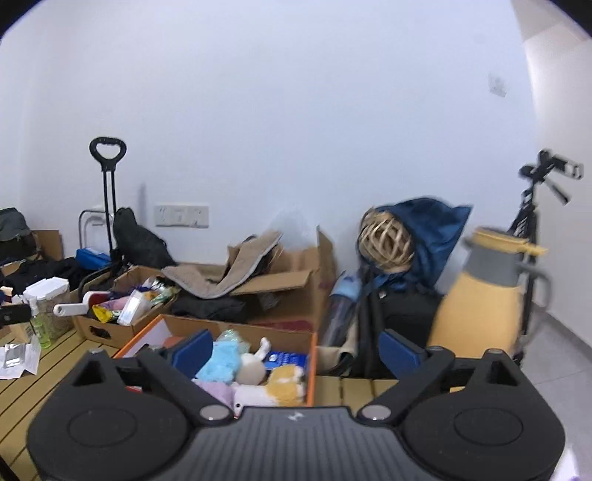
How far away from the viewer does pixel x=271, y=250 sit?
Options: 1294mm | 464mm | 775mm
775mm
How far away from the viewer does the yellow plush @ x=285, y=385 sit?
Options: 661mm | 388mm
388mm
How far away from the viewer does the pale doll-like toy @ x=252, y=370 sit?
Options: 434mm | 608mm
434mm
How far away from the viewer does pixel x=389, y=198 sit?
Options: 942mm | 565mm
942mm
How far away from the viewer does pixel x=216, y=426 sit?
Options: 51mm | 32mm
51mm
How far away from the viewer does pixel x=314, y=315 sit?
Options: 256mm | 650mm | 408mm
650mm
